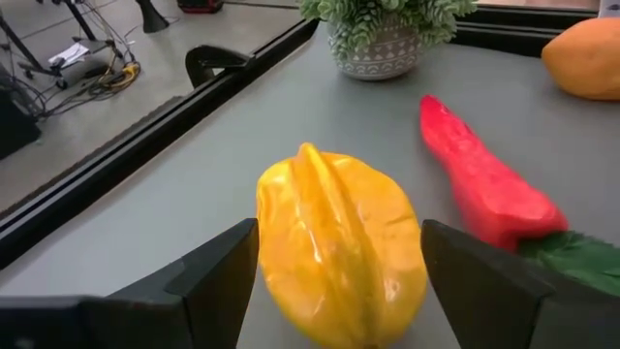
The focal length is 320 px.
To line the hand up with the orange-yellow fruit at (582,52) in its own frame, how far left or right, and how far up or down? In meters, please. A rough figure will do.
Move the gripper 0.18 meters right and 0.06 meters up.
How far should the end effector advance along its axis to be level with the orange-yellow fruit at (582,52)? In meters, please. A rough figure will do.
Something like 0.14 meters.
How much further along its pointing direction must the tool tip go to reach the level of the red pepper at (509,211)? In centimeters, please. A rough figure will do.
Around 3 centimeters to go.
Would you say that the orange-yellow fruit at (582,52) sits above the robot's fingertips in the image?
Yes.
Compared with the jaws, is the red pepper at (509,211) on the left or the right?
The answer is right.
